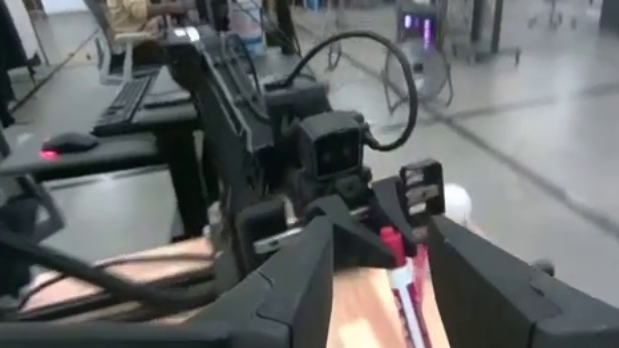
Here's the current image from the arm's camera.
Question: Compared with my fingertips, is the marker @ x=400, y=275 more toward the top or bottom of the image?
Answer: bottom

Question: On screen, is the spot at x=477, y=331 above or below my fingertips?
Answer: below

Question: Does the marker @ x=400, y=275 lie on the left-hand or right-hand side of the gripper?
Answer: right

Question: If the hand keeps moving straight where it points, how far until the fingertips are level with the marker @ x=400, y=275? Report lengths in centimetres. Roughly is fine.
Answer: approx. 16 cm

